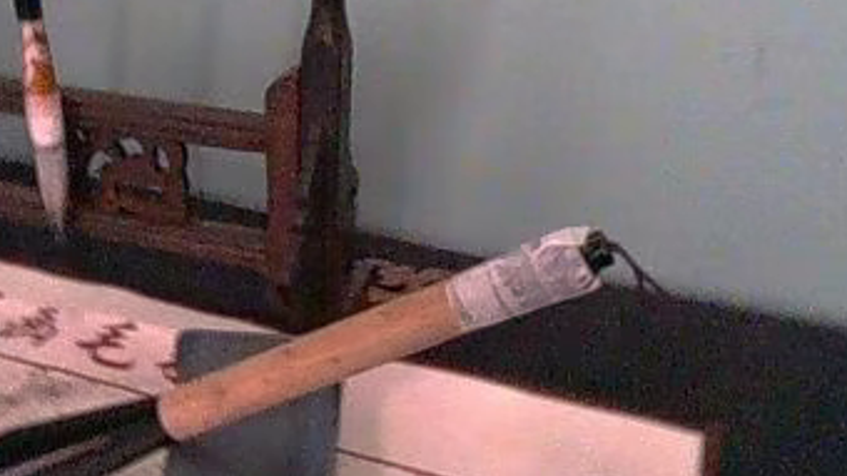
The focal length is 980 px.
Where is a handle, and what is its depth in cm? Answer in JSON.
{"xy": [559, 267], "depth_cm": 21.1}
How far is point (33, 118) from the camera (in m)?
0.337
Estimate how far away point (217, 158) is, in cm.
47.3
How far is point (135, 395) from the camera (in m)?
0.367
